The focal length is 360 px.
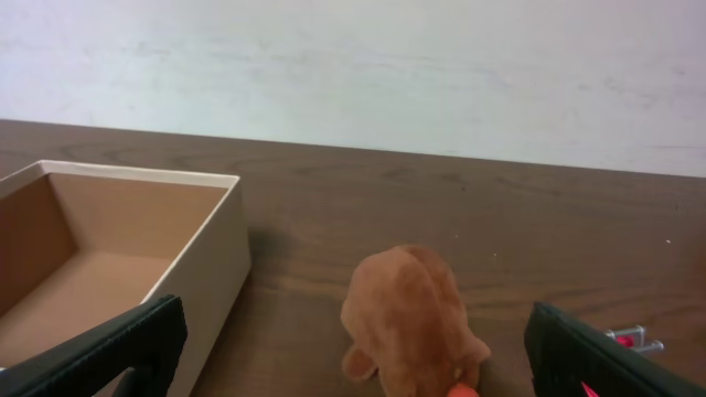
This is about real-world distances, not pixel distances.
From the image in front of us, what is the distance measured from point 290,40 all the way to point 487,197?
0.367m

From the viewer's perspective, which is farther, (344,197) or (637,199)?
(637,199)

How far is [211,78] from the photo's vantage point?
1.903 feet

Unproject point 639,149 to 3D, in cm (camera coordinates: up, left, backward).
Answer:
(7.5, -45.7, -55.9)

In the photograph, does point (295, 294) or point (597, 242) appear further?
point (597, 242)

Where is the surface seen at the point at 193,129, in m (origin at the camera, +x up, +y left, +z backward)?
(0.119, 0.276, -0.631)

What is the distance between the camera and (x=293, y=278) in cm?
34.3

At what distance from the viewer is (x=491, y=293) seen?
337mm

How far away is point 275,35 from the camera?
535 millimetres

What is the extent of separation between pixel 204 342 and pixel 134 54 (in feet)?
1.716

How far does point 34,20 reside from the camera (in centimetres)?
56.4

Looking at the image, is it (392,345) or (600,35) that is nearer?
(392,345)

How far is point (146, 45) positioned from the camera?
1.850 ft

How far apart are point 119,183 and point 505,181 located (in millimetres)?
490

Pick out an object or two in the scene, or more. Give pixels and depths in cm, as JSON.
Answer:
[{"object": "brown plush toy", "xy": [409, 321], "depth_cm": 21.8}]

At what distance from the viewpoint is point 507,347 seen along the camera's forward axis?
0.286m

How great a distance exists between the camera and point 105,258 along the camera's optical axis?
353mm

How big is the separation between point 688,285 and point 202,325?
458mm
